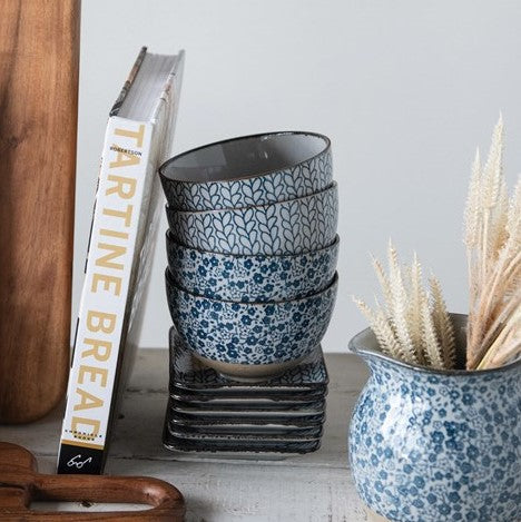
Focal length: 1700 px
Which one's further back, point (x=381, y=358) or the bowl with speckled rim at (x=248, y=171)?
=> the bowl with speckled rim at (x=248, y=171)
I'd like the distance from the camera to the square plate at (x=220, y=384).
=> about 124.8cm
camera to the bundle of dried wheat at (x=411, y=316) distance pls
=> about 113.3cm
Length of the straight line joining the square plate at (x=220, y=384) and the white book at (x=118, y=258)?
=> about 14.3cm
Along the viewing direction, how far away is the white book at (x=118, y=258)?
=> about 116.2cm
depth of the blue and white stoneware bowl at (x=251, y=274)
=> about 119.8cm
Give me the range from the camera to the stack of patterned bowls at (x=253, y=250).
=> about 119.2cm
